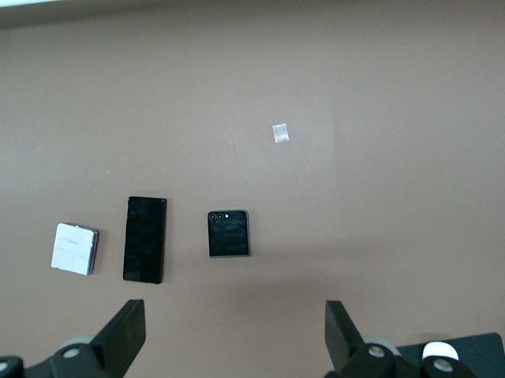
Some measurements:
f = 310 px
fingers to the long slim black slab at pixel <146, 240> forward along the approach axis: 15 inches
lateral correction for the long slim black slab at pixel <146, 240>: 7 inches left
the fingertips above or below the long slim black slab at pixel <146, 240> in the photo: below
